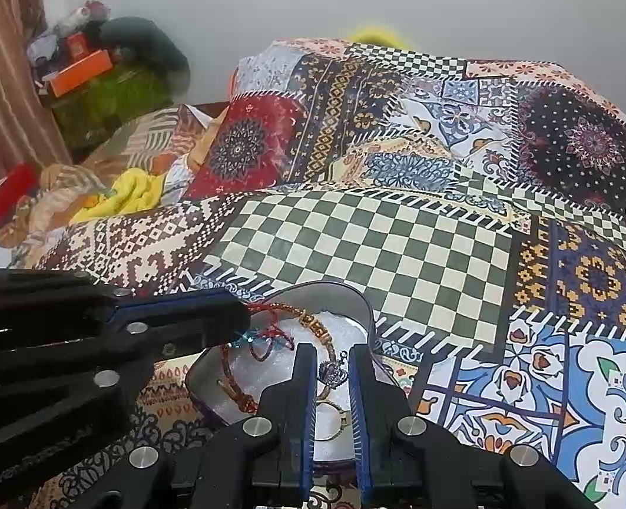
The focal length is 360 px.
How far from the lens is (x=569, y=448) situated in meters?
0.133

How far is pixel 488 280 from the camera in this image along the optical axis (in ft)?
0.722

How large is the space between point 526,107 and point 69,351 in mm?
664

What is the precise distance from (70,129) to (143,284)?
1.676 meters

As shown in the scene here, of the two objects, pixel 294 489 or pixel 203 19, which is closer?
pixel 294 489

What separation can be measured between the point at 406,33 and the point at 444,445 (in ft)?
4.618

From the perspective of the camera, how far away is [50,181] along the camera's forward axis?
849 mm

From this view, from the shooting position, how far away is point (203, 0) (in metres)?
1.257

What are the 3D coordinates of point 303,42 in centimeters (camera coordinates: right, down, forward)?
(-2.3, -44.3, 67.1)

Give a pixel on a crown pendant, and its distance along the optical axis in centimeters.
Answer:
(335,375), 17.0 centimeters

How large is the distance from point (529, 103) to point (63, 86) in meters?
1.625

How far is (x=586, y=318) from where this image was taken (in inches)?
7.41

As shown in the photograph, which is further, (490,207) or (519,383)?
(490,207)

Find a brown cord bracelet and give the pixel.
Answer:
(235, 387)

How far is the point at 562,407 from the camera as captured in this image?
150 millimetres

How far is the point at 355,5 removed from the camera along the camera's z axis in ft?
3.665

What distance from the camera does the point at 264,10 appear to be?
1234 mm

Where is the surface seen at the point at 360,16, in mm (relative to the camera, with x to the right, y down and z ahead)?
(170, -893, 1148)

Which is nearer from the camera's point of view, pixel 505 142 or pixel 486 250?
pixel 486 250
